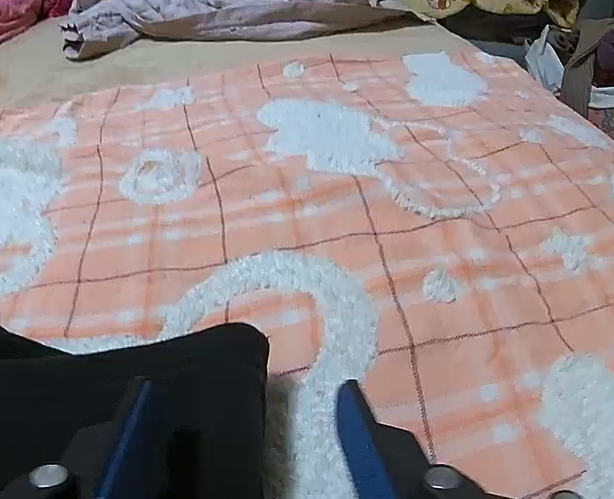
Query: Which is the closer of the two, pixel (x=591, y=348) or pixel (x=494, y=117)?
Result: I'd say pixel (x=591, y=348).
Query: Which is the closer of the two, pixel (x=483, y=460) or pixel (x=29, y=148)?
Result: I'd say pixel (x=483, y=460).
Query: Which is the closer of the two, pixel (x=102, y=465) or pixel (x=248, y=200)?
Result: I'd say pixel (x=102, y=465).
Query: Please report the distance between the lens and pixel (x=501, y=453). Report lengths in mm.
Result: Depth: 139 mm.
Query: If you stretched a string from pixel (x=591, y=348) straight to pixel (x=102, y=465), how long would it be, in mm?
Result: Somewhere around 198 mm.
